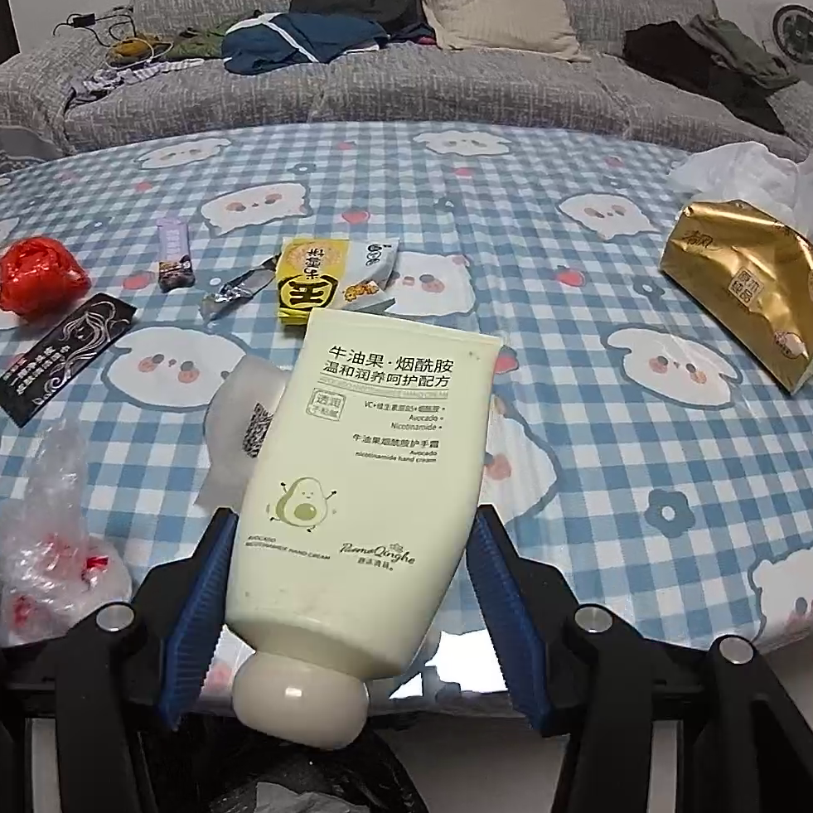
> If a second camera were placed far out along the first camera's view direction, facing back at it, which object would it see as more distant, the gold tissue pack at (767, 286) or the pale hand cream tube at (362, 496)?
[A] the pale hand cream tube
[B] the gold tissue pack
A
> Which of the gold tissue pack at (767, 286) or the pale hand cream tube at (362, 496) could the wrist camera touch with a shorter straight move?
[A] the gold tissue pack
[B] the pale hand cream tube
B
> Copying the photo's arrangement of the gold tissue pack at (767, 286) and the pale hand cream tube at (362, 496) onto a shelf, which side would the gold tissue pack at (767, 286) occupy, left or right?
[A] left
[B] right
B
> If this photo were rotated 90 degrees counterclockwise, would the red bag at (40, 274) end up nearer the top or bottom?
[A] bottom
[B] top
A
> With x set to the gold tissue pack at (767, 286)'s center column, would img[:, :x] contain the pale hand cream tube at (362, 496)'s center?
[A] yes
[B] no
A
